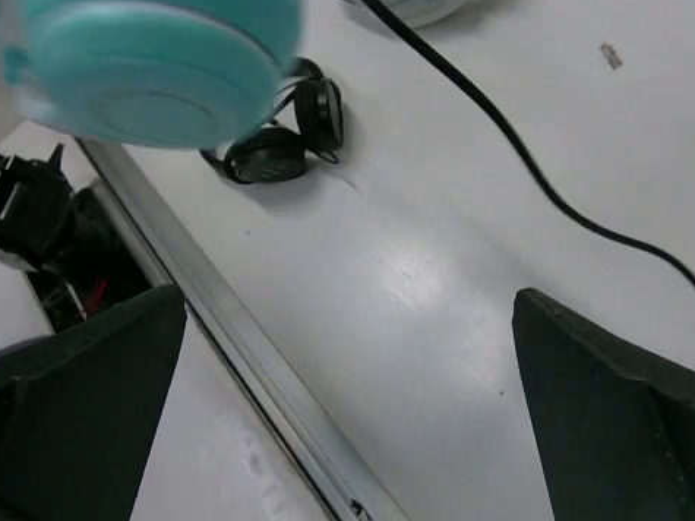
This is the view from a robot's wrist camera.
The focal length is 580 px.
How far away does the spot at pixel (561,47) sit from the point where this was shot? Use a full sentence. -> Measured from the camera, the spot at pixel (561,47) is 50.4 cm away.
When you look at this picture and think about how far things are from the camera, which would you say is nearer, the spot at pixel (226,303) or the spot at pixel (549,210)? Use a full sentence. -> Of the spot at pixel (226,303) and the spot at pixel (549,210), the lower depth value goes to the spot at pixel (549,210).
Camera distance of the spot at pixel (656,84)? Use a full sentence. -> The camera is separated from the spot at pixel (656,84) by 45.5 cm.
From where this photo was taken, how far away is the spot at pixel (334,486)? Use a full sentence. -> In camera coordinates, the spot at pixel (334,486) has a depth of 43.1 cm.
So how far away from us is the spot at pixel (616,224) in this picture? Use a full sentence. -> The spot at pixel (616,224) lies at roughly 42.3 cm from the camera.
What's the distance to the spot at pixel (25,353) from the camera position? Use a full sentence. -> The camera is separated from the spot at pixel (25,353) by 9.9 cm.
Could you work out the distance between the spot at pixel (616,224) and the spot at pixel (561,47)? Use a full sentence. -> The estimated distance from the spot at pixel (561,47) to the spot at pixel (616,224) is 18.6 cm.
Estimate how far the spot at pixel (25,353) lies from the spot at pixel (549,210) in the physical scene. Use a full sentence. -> The estimated distance from the spot at pixel (25,353) to the spot at pixel (549,210) is 41.3 cm.
